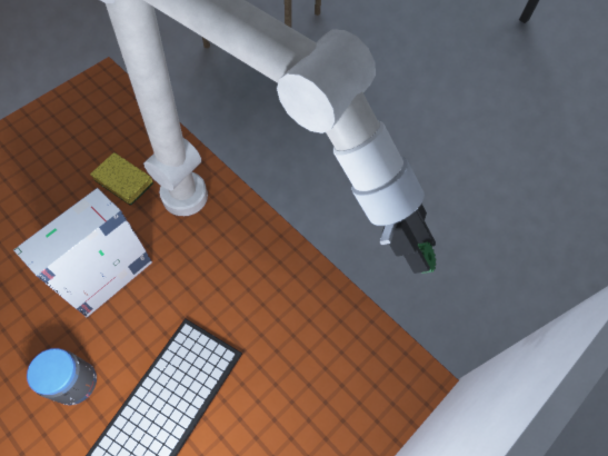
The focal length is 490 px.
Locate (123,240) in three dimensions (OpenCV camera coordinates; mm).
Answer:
(-320, 23, 871)

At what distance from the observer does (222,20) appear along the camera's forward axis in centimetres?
51.8

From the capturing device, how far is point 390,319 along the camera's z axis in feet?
3.128

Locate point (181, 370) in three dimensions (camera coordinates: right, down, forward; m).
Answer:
(-0.221, 0.259, 0.883)

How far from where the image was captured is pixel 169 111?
2.591ft

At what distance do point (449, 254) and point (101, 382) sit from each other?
4.043 ft

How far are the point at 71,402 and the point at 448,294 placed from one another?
3.970ft

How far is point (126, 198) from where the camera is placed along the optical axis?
3.395 ft

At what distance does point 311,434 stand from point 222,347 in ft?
0.727

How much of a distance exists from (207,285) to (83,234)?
0.269 m

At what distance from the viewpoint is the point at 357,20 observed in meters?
2.270

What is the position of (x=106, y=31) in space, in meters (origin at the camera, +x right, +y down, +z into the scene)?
(-0.876, -0.869, 2.191)

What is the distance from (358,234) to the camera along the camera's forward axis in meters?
1.752

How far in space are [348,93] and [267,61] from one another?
93mm

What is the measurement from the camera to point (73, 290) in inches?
33.51

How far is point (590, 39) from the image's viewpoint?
7.399ft

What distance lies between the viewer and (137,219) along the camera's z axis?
1.041 metres

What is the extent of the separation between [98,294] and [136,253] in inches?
4.06
